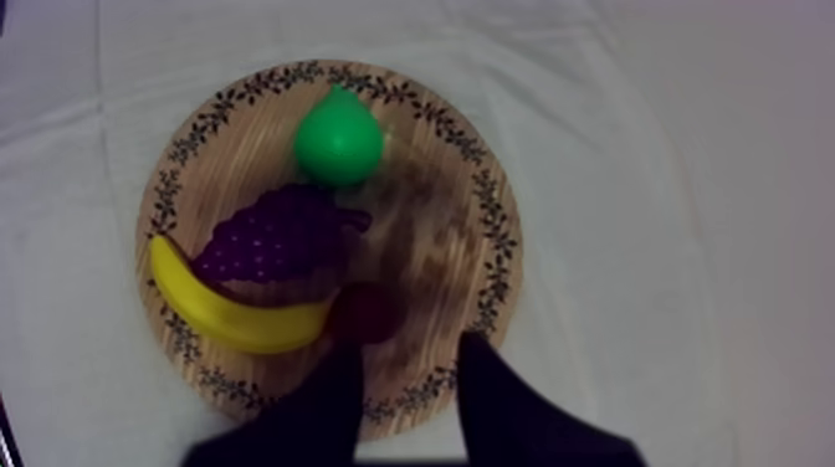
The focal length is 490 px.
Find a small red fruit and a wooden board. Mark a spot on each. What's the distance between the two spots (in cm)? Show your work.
Small red fruit: pixel (359, 311), depth ≈ 32.4 cm
Wooden board: pixel (429, 249), depth ≈ 38.4 cm
Gap across the image ≈ 6.2 cm
Depth gap = 38.4 - 32.4 = 6.0 cm
Total distance = √(gap across the image² + depth gap²) = √(6.2² + 6.0²) = 8.6 cm
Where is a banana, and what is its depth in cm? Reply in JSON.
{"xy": [230, 317], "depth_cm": 30.4}
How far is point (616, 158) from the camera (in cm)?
44.8
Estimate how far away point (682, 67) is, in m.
0.491
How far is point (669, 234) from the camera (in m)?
0.453
